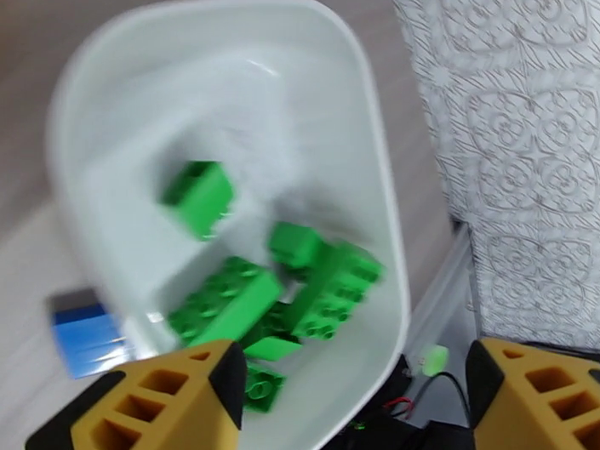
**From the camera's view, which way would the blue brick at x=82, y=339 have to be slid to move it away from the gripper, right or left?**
Left.

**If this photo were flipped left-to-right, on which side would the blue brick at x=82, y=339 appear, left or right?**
Right.

